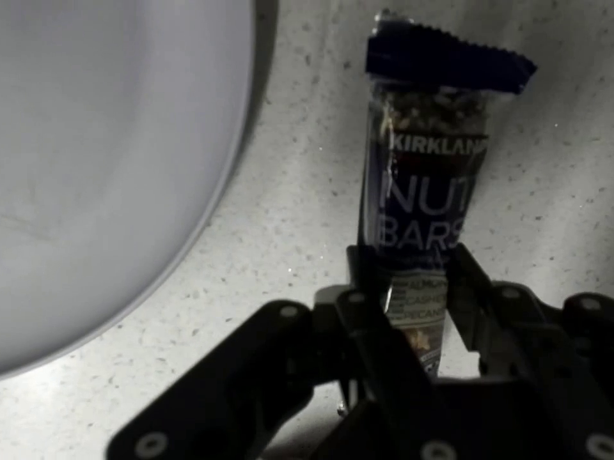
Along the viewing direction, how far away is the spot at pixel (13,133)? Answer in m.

The depth is 0.154 m.

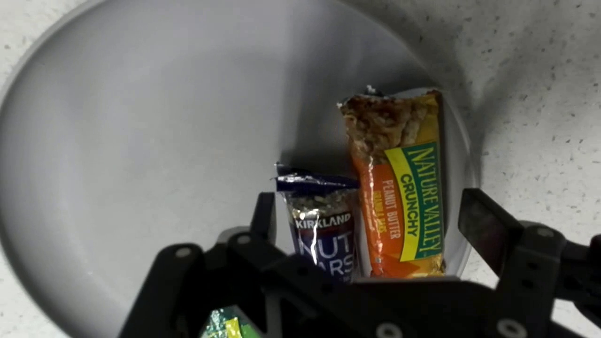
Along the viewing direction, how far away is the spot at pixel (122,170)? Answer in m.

The depth is 0.189 m.

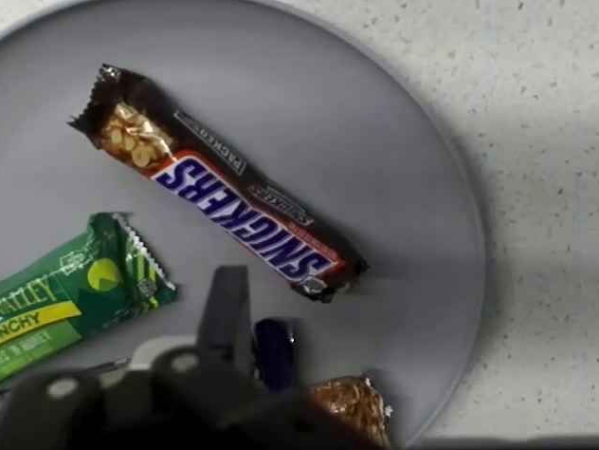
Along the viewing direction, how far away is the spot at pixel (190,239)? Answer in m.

The depth is 0.314 m.

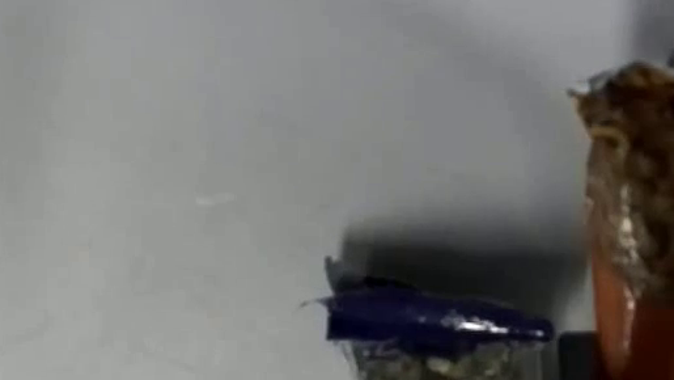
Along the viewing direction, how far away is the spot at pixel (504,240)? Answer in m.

The depth is 0.186 m.

